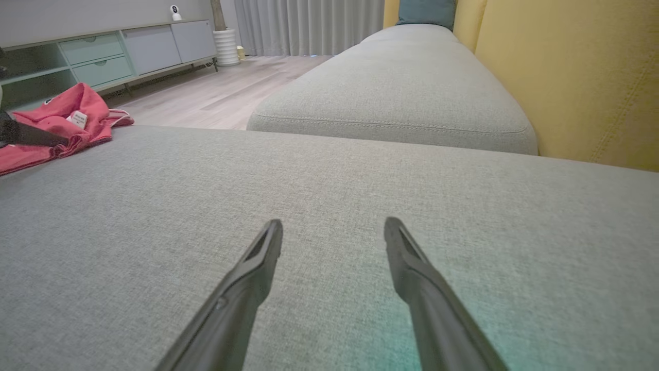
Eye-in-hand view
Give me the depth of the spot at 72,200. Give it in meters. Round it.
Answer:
Around 0.21 meters.
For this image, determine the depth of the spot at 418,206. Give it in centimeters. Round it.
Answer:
That's 18 centimeters.
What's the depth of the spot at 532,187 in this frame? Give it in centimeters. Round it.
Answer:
It's roughly 19 centimeters from the lens.
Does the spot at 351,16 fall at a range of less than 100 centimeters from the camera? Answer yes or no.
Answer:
no
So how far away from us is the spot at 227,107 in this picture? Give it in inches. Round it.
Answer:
Depth: 67 inches.
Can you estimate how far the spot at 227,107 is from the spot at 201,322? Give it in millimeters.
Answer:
I'd say 1902 millimeters.
